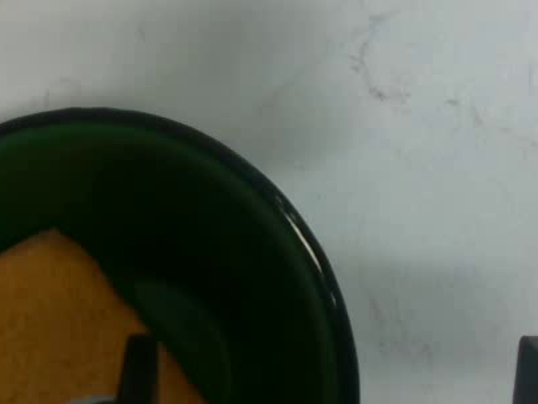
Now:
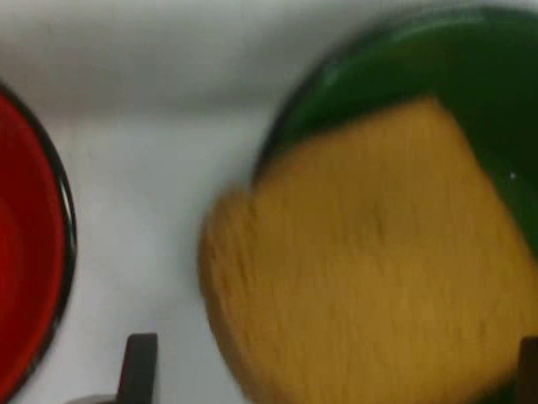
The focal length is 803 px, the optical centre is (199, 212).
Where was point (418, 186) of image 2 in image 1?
[26, 348]
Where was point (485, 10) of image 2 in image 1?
[28, 126]
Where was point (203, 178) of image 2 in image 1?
out of view
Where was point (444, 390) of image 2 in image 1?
out of view
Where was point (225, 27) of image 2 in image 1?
out of view
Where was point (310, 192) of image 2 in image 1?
out of view
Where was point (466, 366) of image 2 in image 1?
out of view
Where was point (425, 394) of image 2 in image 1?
out of view
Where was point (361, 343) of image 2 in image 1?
out of view
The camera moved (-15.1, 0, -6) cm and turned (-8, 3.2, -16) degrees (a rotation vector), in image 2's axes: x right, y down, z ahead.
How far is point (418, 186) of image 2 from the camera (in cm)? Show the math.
Match in image 1: (26, 348)
Lens distortion: small
Without the rotation = (26, 348) rotated by (8, -3.2, 16) degrees = (-35, 178)
Shift in x = -35 - 418 = -453 px
Pixels from centre = -35 - 199 = -234 px
Depth = (focal length * move right - pixels from centre * move ahead) / shift = (803 * (-15.1) - (-234) * (-6)) / (-453) = (-12125.3 - 1404) / (-453) = -13529.3 / (-453) = 29.9 cm
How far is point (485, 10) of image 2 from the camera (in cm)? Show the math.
Match in image 1: (28, 126)
Lens distortion: small
Without the rotation = (28, 126) rotated by (8, -3.2, 16) degrees = (23, -43)
Shift in x = 23 - 485 = -462 px
Pixels from centre = 23 - 199 = -176 px
Depth = (focal length * move right - pixels from centre * move ahead) / shift = (803 * (-15.1) - (-176) * (-6)) / (-462) = (-12125.3 - 1056) / (-462) = -13181.3 / (-462) = 28.5 cm
